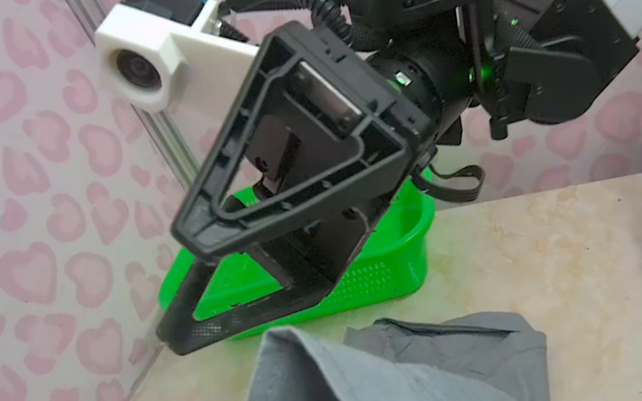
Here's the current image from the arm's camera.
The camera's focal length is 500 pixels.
<question>If you measured from the camera, would the surface at (x=482, y=0) or the surface at (x=631, y=247) be closer? Tell me briefly.</question>
<answer>The surface at (x=482, y=0) is closer to the camera.</answer>
<question>For the surface at (x=60, y=209) and the surface at (x=511, y=4), which is farther from the camera? Tell me briefly.</question>
<answer>It's the surface at (x=60, y=209).</answer>
<question>Is the surface at (x=377, y=22) or the surface at (x=67, y=106) the nearer one? Tell me briefly.</question>
<answer>It looks like the surface at (x=377, y=22) is nearer.</answer>
<question>The surface at (x=60, y=209) from the surface at (x=511, y=4), distance? Tell me briefly.</question>
<answer>About 638 millimeters, straight-line.</answer>
